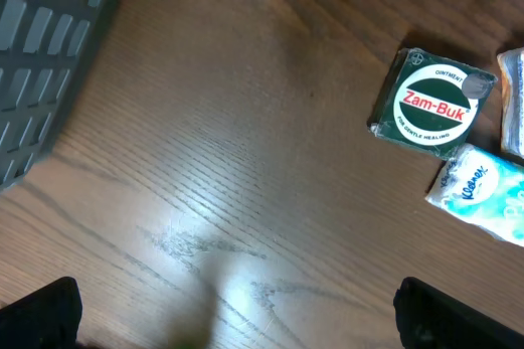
Operator: Is the light blue packet still farther away than 3 in along the line the tool tip is pointing? Answer yes or no.
Robot: Yes.
Operator: Is the dark green Zam-Buk tin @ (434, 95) still farther away than 9.4 in along the line the tool tip is pointing? Answer yes or no.
Robot: No.
Operator: Give the horizontal offset in the image from the fingertips to the light blue packet. Roughly is fine.
Robot: 7 in to the right.
